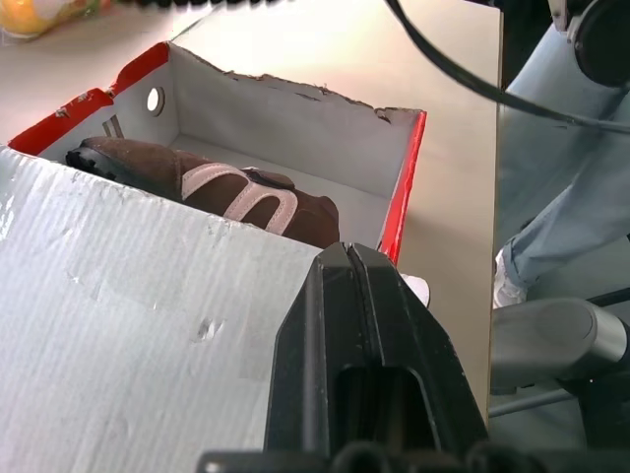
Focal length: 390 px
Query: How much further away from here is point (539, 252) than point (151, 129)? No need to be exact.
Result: It's 607 millimetres deeper.
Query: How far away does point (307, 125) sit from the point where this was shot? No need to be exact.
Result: Its depth is about 254 millimetres.
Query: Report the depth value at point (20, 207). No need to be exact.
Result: It's 130 millimetres away.
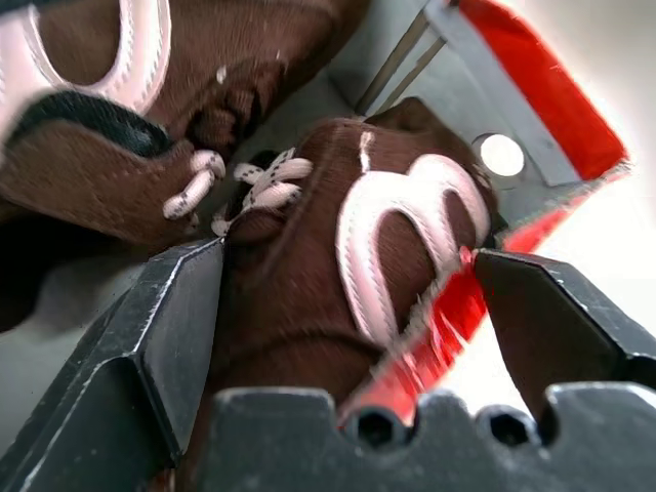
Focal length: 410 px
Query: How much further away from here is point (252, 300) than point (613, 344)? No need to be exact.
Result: It's 38 millimetres deeper.
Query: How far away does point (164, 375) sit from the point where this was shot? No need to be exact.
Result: Its depth is about 64 millimetres.
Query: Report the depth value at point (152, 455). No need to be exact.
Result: It's 65 millimetres away.
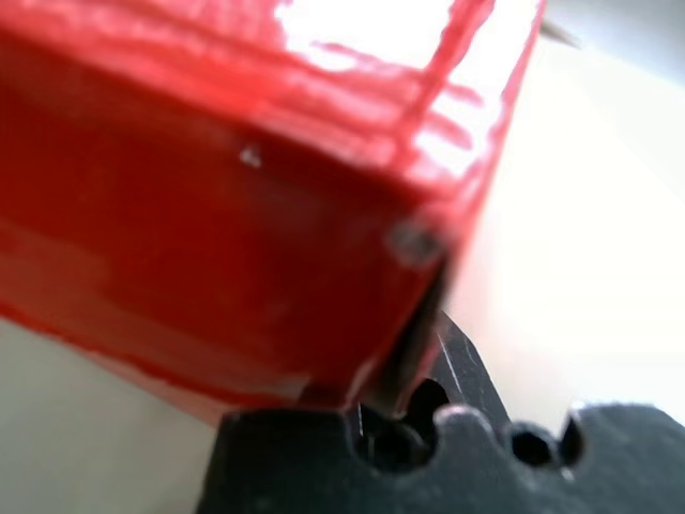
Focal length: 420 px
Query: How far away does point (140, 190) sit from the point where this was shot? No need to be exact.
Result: Its depth is about 68 millimetres.
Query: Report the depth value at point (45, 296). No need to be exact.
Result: It's 87 millimetres away.
